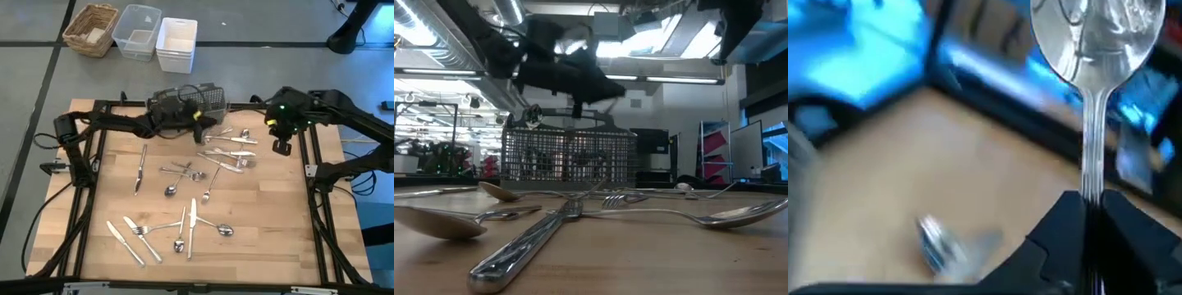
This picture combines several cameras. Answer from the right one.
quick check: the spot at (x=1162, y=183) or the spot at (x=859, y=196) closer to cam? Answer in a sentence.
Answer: I'd say the spot at (x=859, y=196).
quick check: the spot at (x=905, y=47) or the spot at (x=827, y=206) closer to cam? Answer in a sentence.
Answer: I'd say the spot at (x=827, y=206).
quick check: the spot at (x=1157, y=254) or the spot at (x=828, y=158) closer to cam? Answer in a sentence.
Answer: I'd say the spot at (x=1157, y=254).
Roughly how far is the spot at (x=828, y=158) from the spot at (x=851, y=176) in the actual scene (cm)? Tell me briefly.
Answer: 3.0 centimetres or so.
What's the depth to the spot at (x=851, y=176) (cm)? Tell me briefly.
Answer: Somewhere near 37.6 centimetres.
